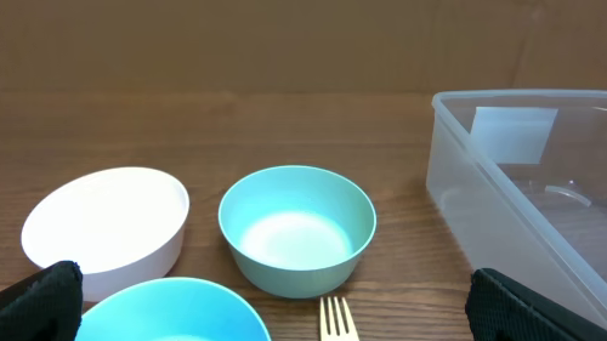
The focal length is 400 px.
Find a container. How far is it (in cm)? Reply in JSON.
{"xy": [548, 165], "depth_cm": 40.3}
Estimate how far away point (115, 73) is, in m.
0.59
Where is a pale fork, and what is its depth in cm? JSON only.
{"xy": [345, 335], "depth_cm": 25.9}
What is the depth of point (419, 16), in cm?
55.8
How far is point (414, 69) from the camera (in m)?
0.60
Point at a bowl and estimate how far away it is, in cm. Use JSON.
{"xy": [296, 215], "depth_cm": 35.5}
